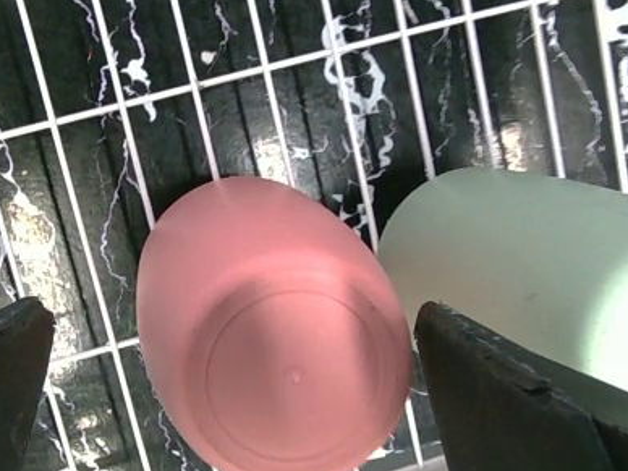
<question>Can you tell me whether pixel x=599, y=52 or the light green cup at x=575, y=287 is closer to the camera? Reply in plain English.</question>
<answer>Looks like the light green cup at x=575, y=287.</answer>
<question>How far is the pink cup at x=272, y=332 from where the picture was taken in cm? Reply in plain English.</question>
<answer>The camera is 12.8 cm from the pink cup at x=272, y=332.</answer>
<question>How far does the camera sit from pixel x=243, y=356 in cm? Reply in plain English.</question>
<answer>Its depth is about 12.8 cm.</answer>
